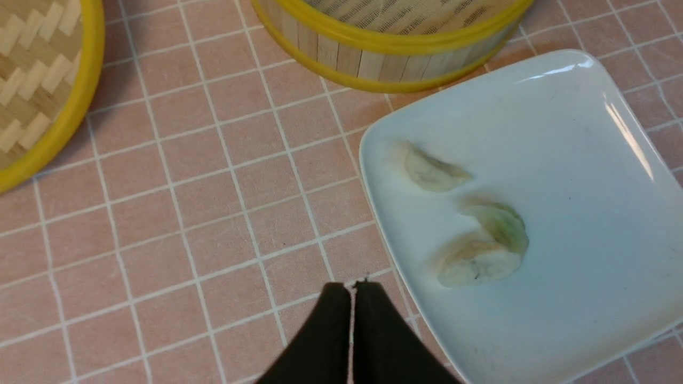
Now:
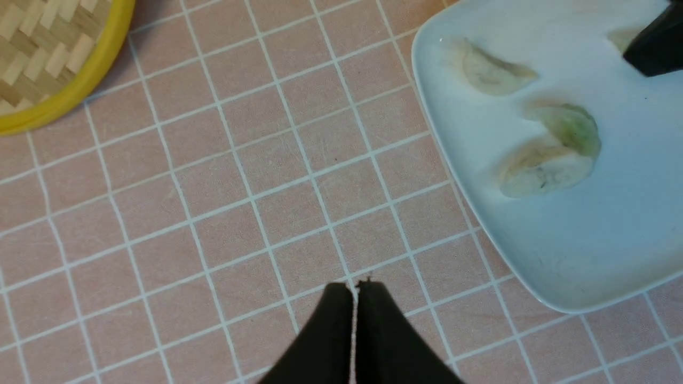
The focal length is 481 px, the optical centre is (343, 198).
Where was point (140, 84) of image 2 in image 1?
[93, 163]
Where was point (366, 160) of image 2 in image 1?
[313, 246]
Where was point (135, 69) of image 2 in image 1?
[90, 148]
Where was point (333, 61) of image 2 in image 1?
[286, 151]
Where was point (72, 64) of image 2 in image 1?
[25, 141]
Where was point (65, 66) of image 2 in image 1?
[17, 142]
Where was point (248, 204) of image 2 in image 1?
[193, 285]
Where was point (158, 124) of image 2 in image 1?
[108, 202]
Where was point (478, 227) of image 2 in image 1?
[417, 314]
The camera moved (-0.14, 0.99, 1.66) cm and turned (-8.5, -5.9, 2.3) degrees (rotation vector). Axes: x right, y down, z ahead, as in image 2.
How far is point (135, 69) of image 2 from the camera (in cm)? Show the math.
Same point in image 1: (90, 148)
Lens distortion: small
Without the rotation = (90, 148) rotated by (8.5, 5.9, -2.3) degrees = (142, 87)
Parallax in y = 87 - 69 = 18 px
Pixels from centre = 87 - 198 = -111 px
Depth = (focal length * move down - pixels from centre * move ahead) / parallax = (481 * 0.99 - (-111) * 1.66) / 18 = (476.19 - (-184.26)) / 18 = 660.45 / 18 = 36.7 cm
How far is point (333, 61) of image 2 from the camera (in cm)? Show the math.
Same point in image 1: (286, 151)
Lens distortion: small
Without the rotation = (286, 151) rotated by (8.5, 5.9, -2.3) degrees = (332, 79)
Parallax in y = 79 - 61 = 18 px
Pixels from centre = 79 - 198 = -119 px
Depth = (focal length * move down - pixels from centre * move ahead) / parallax = (481 * 0.99 - (-119) * 1.66) / 18 = (476.19 - (-197.54)) / 18 = 673.73 / 18 = 37.4 cm
